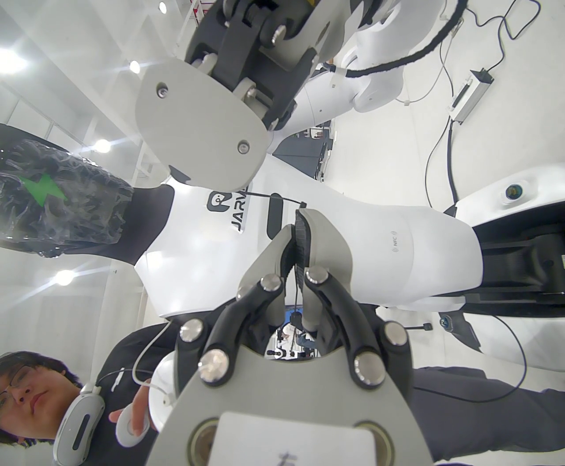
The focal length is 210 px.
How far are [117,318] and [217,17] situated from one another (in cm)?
554.8

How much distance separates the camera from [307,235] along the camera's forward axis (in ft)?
0.344

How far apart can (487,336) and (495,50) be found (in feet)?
4.639

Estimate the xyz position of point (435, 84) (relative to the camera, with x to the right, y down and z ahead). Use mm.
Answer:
(1030, -986, 1490)

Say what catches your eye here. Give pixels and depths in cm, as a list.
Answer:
- small power box (470, 95): 112.4 cm

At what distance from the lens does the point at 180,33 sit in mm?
4345

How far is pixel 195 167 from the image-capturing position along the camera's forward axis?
0.094 metres

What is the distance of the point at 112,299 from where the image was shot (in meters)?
3.794

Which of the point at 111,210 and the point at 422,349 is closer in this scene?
the point at 111,210

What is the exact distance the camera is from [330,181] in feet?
12.505

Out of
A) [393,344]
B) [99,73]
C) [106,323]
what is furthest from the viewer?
[106,323]

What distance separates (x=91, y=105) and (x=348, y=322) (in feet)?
15.701

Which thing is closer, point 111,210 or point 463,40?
point 111,210

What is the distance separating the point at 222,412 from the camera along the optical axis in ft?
0.161

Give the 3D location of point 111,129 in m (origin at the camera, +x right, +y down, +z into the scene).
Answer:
(-3.165, -1.611, 3.451)

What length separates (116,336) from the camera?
3.886 meters

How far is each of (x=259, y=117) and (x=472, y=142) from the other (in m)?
1.549

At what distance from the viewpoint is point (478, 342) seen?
712 mm
